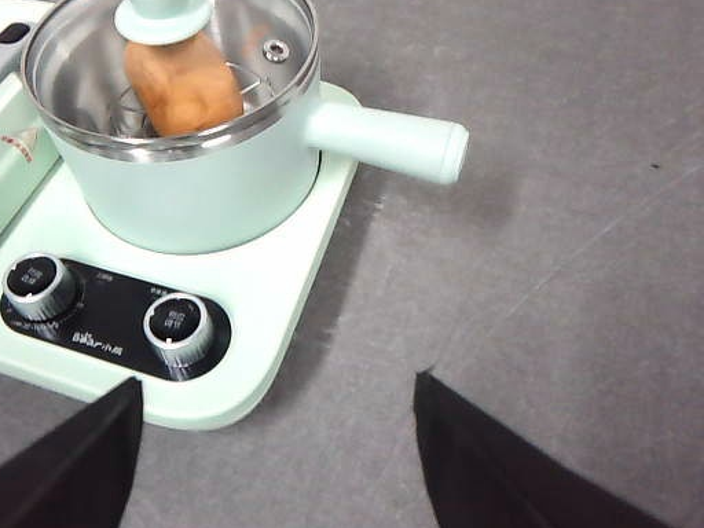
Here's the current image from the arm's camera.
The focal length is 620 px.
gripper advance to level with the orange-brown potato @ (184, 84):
232 millimeters.
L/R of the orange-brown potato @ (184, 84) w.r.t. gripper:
Left.
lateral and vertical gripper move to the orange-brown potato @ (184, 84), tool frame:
Left by 48 millimeters; up by 33 millimeters.
